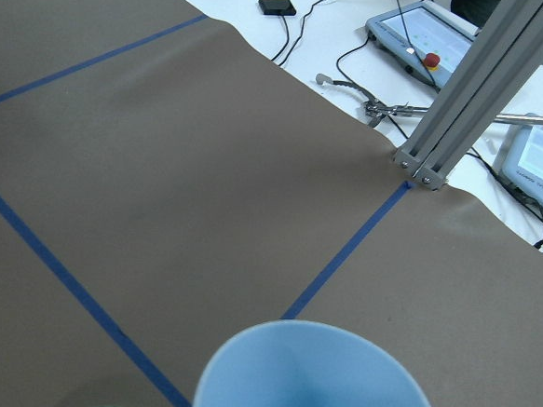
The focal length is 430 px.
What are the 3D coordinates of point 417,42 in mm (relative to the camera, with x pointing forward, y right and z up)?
(908, 309, 341)

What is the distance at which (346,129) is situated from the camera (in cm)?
57.5

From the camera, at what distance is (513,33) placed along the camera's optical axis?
1.282 ft

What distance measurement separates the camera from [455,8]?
4.501ft

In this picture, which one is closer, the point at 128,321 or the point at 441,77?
the point at 128,321

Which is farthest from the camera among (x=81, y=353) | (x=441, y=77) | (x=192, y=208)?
(x=441, y=77)

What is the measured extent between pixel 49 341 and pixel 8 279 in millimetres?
68

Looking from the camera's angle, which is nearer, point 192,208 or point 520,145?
point 192,208

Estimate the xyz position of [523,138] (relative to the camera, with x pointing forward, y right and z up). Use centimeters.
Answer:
(78.1, 45.5, 11.8)

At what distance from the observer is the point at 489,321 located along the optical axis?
44.6cm

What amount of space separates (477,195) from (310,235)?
394 millimetres

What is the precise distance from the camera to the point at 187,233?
0.430 meters

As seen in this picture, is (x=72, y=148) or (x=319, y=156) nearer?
(x=72, y=148)

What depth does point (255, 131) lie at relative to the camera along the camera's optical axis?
538 millimetres

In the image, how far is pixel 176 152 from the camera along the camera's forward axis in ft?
1.609

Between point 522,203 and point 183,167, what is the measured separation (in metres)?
0.567

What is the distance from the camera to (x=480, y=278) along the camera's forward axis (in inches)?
18.74

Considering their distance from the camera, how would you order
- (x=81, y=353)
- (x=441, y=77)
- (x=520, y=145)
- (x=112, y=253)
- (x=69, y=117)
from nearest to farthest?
(x=81, y=353) < (x=112, y=253) < (x=69, y=117) < (x=520, y=145) < (x=441, y=77)

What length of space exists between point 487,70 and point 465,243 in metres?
0.194

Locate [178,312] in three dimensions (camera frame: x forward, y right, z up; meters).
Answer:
(0.381, -0.083, -0.097)

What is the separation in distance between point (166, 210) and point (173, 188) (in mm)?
29

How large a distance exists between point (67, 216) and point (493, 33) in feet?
1.439

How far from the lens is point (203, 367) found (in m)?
0.358
